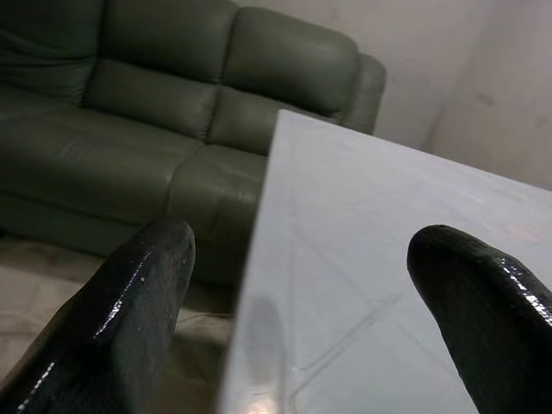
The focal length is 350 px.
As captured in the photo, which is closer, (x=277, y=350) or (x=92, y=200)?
(x=277, y=350)

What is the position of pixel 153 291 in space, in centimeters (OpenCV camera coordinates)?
(-2.6, 1.7, 7.1)

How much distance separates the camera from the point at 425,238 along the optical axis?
0.097m

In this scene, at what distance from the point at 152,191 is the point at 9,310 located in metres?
0.503

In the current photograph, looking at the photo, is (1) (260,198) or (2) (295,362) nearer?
(2) (295,362)

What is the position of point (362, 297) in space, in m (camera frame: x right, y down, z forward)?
(0.062, 0.069, 0.264)

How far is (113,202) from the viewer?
38.24 inches

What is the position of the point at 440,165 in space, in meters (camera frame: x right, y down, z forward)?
(0.362, -0.092, 0.792)

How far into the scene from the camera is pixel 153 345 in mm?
74

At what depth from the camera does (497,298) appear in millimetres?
68

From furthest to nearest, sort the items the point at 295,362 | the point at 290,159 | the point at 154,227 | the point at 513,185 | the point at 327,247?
the point at 513,185 > the point at 290,159 > the point at 327,247 > the point at 295,362 > the point at 154,227

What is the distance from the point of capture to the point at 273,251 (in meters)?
0.282

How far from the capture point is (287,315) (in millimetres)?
222

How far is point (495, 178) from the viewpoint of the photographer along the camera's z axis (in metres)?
0.838

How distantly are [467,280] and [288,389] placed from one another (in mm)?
128

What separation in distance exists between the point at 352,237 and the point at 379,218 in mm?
82

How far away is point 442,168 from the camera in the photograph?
77.8 cm

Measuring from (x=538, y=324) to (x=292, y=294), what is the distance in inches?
7.44

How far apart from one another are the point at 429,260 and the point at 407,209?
1.325 ft

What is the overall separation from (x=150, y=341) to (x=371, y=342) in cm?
18.5

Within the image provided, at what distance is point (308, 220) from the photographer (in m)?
0.352

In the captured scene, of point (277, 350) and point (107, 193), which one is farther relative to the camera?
point (107, 193)

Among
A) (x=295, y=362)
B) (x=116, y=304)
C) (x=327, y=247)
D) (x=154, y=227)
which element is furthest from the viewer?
(x=327, y=247)
